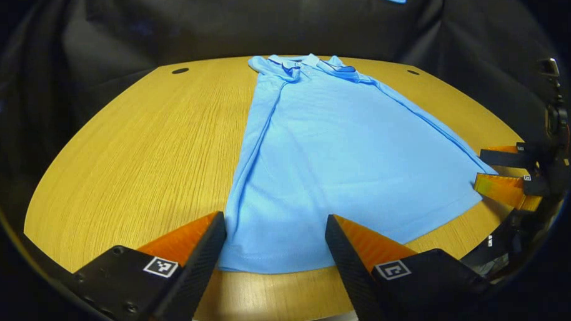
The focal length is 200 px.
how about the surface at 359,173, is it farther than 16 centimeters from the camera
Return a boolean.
true
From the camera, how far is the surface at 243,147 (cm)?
22.9 centimeters
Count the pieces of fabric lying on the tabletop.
One
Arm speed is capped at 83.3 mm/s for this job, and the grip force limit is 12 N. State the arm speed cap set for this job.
The arm speed is capped at 83.3 mm/s.
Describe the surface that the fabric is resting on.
It is resting on a light yellowish-brown wooden tabletop with a rounded edge.
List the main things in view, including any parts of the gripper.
Light blue garment, wooden tabletop, black and orange gripper fingers, dark backdrop
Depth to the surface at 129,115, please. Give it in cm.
28.7 centimeters
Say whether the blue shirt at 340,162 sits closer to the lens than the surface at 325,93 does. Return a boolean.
true
